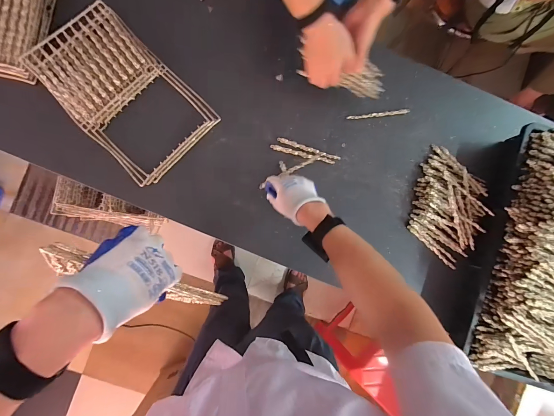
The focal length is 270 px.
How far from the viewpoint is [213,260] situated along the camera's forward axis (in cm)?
130.6

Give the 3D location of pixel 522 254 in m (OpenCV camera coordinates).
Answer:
(0.524, 0.099, 0.578)

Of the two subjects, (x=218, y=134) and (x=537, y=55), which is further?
(x=537, y=55)

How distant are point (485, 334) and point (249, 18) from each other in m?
0.898

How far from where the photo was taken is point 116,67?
60.5 cm

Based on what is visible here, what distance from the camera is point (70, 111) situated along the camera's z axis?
59.2 centimetres

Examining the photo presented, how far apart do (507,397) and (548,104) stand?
1465 millimetres

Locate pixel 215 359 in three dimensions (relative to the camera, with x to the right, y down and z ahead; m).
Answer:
(-0.119, 0.292, 0.524)

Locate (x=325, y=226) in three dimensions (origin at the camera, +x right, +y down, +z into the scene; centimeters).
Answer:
(8.6, 3.3, 47.9)

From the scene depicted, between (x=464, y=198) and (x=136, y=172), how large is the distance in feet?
2.564

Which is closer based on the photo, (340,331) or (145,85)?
(145,85)

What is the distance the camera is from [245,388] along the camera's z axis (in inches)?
12.86

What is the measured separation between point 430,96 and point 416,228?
0.331 metres

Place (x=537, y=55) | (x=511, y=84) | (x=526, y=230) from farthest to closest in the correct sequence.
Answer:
1. (x=511, y=84)
2. (x=537, y=55)
3. (x=526, y=230)

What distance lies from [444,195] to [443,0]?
0.786m

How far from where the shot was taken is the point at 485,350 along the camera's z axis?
59.2 centimetres

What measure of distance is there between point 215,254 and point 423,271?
890mm

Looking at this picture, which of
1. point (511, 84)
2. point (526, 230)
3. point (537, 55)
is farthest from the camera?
point (511, 84)

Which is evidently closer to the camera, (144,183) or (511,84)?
(144,183)

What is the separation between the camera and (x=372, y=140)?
0.687 m

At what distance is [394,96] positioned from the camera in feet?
2.240

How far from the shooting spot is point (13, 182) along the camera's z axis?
1.259 m

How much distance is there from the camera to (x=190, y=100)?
634mm
